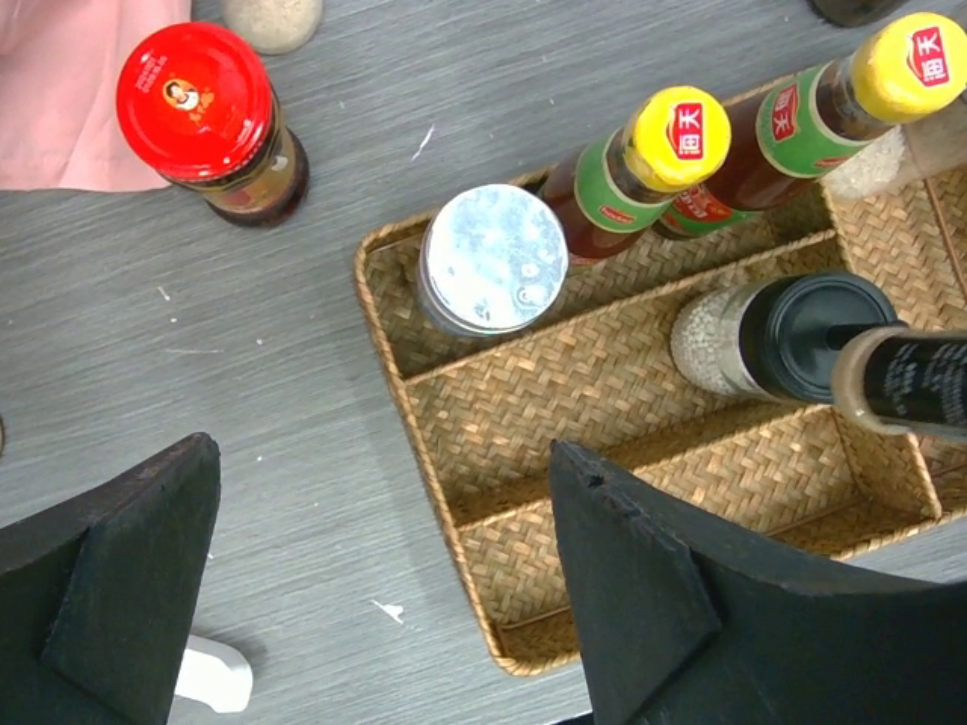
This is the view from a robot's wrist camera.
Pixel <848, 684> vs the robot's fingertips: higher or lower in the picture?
Lower

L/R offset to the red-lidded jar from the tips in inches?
Left 3.1 in

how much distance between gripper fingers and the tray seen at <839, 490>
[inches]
15.1 in

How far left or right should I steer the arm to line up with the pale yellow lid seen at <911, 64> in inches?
Right 6.8 in

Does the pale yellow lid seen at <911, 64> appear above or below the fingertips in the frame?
Above

